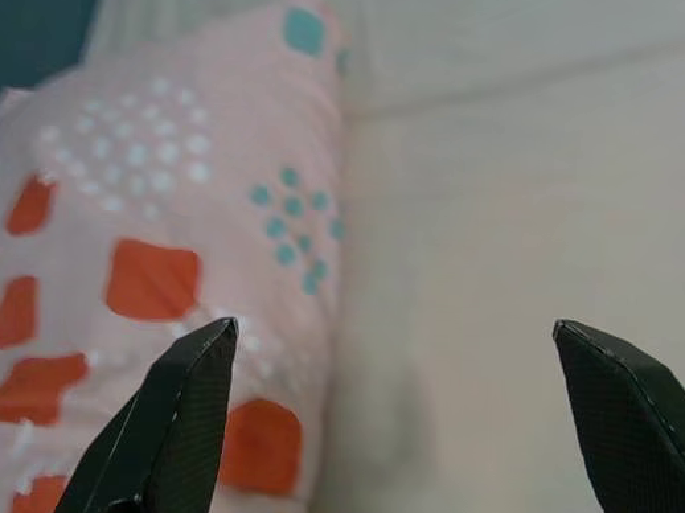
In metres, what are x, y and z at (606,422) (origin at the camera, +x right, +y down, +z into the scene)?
(0.046, 0.029, 0.091)

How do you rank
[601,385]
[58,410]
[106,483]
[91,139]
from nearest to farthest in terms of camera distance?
[106,483] < [601,385] < [58,410] < [91,139]

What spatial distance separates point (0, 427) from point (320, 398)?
15.3 cm

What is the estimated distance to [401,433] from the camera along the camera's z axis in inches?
10.69

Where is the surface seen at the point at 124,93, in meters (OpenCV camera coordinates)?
(-0.137, -0.102, 0.338)

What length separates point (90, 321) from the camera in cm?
25.7

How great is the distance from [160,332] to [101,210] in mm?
83

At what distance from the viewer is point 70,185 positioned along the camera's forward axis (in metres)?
0.30

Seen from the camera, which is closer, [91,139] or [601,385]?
[601,385]

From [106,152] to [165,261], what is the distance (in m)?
0.09

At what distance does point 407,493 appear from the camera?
257 mm

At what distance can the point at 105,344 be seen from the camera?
250mm

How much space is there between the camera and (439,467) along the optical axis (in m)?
0.26

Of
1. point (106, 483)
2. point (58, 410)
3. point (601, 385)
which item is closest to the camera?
point (106, 483)

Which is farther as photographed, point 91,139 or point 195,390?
point 91,139

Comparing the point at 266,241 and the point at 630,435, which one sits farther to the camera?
the point at 266,241

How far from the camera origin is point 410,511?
0.25 m

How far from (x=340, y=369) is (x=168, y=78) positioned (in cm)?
21.0

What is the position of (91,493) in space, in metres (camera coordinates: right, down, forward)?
(-0.032, 0.031, 0.068)

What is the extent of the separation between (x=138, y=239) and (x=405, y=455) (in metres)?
0.18

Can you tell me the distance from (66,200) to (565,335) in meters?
0.28

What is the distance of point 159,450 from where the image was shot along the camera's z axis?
7.3 centimetres

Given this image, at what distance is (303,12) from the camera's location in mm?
397
